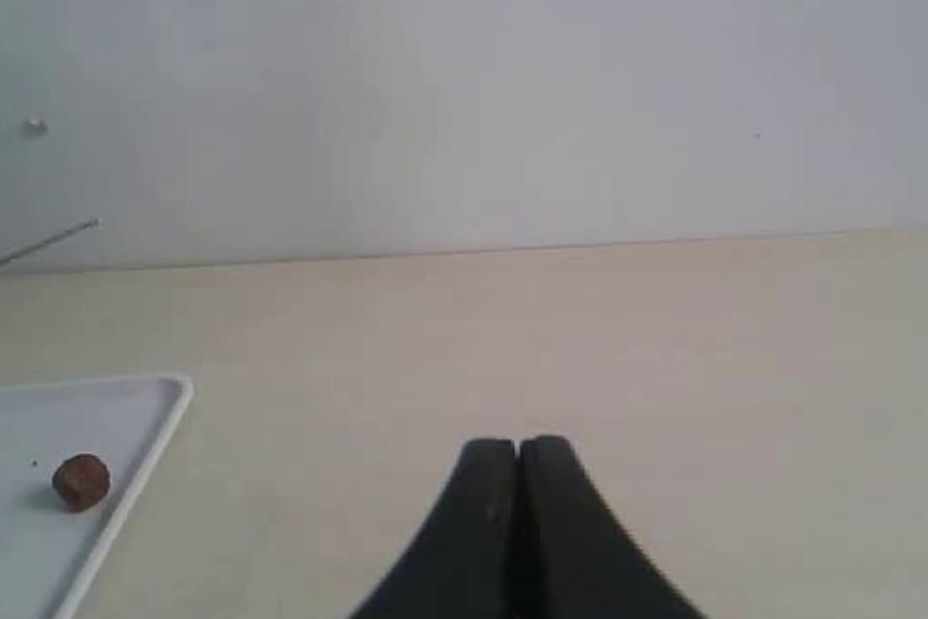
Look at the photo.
Relative to my gripper, is the tray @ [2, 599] on the left or the right? Use a full sentence.
Answer:
From the hand's current position, the tray is to the left.
How far does the hand need to go straight ahead to be even with the tray? Give it in centimetres. Use a full sentence.
Answer:
Moving straight along its axis, the tool tip reaches the level of the tray after 22.4 cm.
